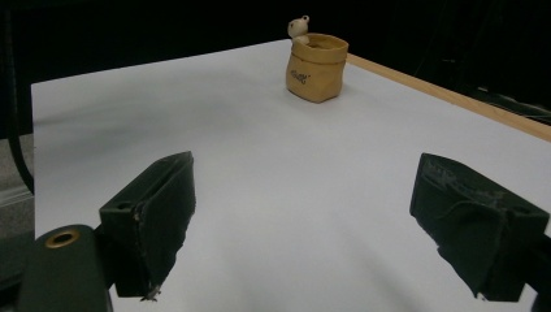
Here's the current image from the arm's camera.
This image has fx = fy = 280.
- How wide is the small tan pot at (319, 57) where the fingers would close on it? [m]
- about 0.076 metres
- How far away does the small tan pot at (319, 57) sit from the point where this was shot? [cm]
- about 36.5 centimetres
